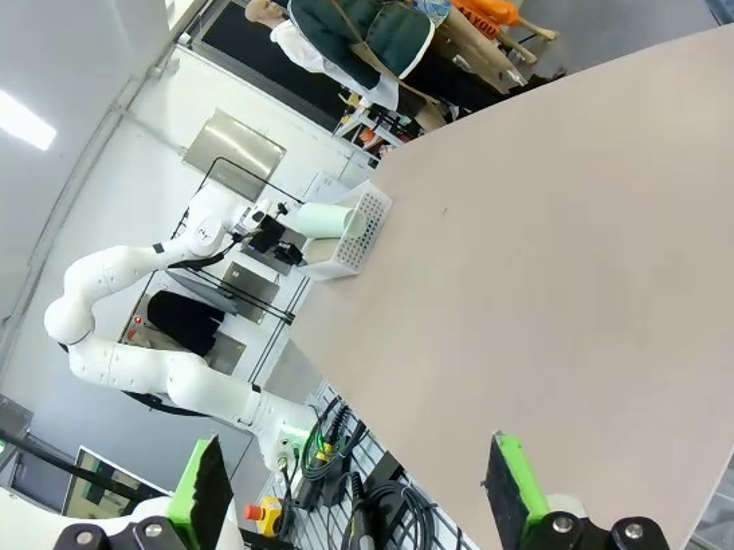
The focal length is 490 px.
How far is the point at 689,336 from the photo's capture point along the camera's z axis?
1.022ft

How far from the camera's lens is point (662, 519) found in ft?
0.836

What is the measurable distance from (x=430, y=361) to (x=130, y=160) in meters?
4.287

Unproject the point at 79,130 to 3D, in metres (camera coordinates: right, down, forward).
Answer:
(-2.372, -1.239, 3.454)

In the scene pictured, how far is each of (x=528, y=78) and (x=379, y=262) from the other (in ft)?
8.114

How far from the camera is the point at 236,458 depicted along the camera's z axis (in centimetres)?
395.7

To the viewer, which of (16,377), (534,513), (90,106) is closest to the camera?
(534,513)

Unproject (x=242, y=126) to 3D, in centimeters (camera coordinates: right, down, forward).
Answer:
(-116.1, -140.5, 434.7)

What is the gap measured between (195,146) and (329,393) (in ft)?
12.112

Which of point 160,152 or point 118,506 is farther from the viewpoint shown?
point 160,152

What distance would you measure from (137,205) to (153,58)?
143.1cm

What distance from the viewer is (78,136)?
349.5 cm

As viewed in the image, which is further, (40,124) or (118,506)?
(40,124)

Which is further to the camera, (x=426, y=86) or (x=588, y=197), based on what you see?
(x=426, y=86)

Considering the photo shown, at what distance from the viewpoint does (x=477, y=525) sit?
397mm

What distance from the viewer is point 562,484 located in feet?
1.130

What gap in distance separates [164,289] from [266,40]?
2.580 m

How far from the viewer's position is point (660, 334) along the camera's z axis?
1.102 feet

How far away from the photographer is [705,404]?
272mm

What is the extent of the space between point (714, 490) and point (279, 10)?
268.8 cm

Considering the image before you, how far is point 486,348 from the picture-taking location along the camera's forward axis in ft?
1.749

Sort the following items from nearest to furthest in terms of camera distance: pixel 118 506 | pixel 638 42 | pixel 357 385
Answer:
pixel 357 385
pixel 118 506
pixel 638 42

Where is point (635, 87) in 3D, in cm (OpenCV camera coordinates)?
(32.5, -23.1, 50.1)
